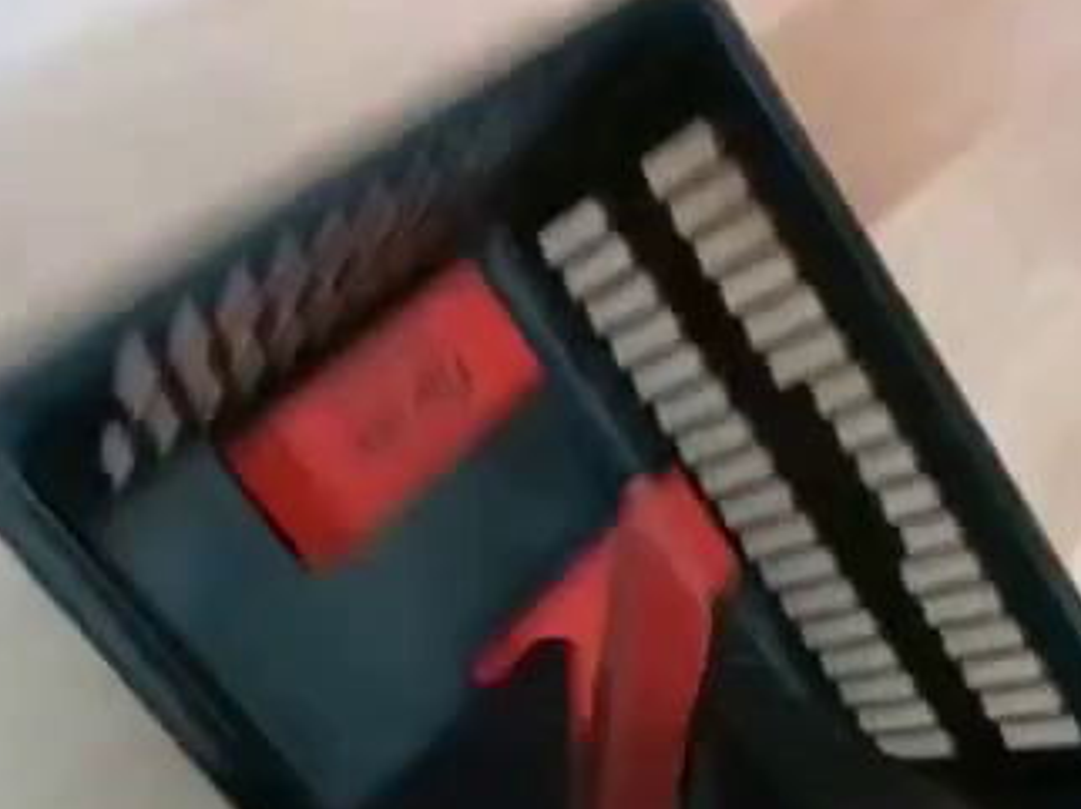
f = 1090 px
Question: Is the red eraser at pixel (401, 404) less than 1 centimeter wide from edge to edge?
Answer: No

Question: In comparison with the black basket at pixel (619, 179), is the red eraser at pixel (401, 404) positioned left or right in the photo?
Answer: Left

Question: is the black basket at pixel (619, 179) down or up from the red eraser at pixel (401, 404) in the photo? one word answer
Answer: Up

